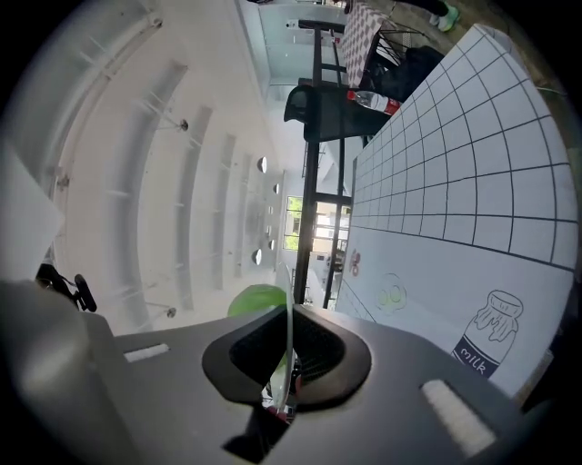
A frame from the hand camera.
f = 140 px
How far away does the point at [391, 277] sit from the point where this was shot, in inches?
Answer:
Its depth is about 14.0 in.
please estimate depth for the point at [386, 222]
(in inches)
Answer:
It's roughly 16.3 in from the lens.
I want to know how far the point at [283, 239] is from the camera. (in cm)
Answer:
It's roughly 653.0 cm from the lens.
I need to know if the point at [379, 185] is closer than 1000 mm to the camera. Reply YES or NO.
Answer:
YES
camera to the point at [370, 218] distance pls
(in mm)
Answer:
Maybe 520 mm.
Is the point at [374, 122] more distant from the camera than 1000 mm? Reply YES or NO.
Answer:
NO
